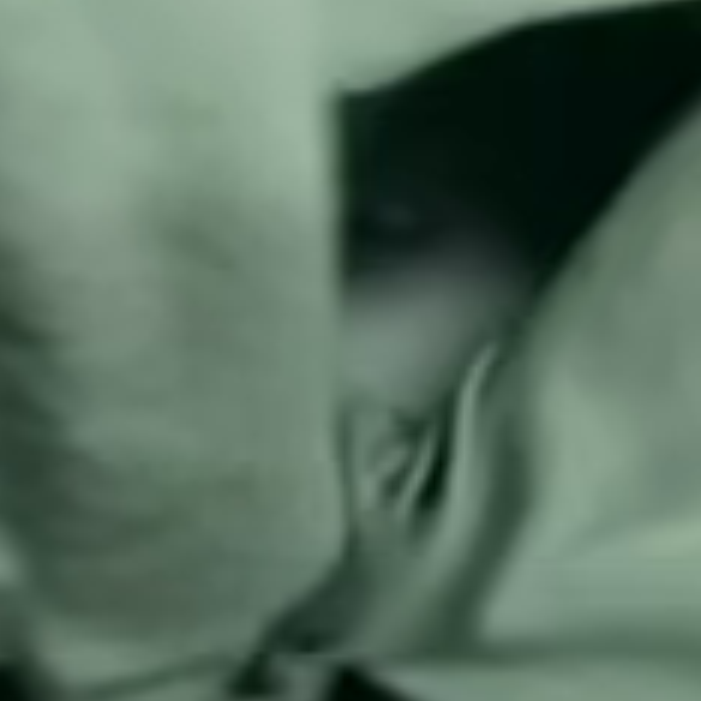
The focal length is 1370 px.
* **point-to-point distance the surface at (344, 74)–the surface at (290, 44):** 0.7 cm
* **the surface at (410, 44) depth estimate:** 15.6 cm
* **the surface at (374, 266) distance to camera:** 16.5 cm
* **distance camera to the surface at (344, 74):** 15.6 cm
